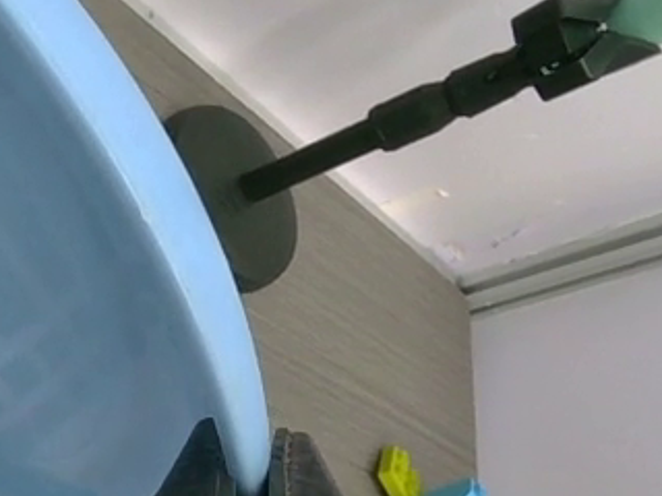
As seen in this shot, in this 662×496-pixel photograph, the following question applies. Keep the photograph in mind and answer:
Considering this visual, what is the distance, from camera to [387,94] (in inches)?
23.96

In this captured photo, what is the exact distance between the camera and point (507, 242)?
75.2cm

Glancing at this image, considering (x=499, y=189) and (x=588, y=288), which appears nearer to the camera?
(x=499, y=189)

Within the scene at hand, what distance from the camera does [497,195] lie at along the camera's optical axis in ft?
2.29

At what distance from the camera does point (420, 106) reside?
44.0 cm

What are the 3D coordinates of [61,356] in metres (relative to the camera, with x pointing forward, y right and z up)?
(0.161, -0.050, -0.020)

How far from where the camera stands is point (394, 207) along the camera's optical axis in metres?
0.70

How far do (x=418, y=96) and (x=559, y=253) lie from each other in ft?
1.17

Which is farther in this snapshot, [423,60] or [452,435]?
[452,435]

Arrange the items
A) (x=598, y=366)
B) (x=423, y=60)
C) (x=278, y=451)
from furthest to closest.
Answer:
(x=598, y=366) → (x=423, y=60) → (x=278, y=451)

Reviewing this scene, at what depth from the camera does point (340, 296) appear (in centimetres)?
59.9

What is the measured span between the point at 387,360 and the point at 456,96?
24.5 centimetres

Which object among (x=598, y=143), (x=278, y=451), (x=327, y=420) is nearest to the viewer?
(x=278, y=451)

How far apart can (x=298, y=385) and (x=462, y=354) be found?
0.774 feet

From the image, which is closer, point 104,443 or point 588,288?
point 104,443

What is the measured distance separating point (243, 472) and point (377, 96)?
516 mm

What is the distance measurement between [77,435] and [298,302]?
387 mm

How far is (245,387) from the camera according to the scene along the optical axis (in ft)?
0.37

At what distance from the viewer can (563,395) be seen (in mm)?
715

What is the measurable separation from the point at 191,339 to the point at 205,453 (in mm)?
21

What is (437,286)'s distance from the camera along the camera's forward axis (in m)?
0.73

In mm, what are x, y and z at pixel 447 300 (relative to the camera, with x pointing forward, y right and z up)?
(738, 94, -44)

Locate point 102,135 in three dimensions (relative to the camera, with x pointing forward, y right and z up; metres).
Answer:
(0.098, -0.025, 0.012)
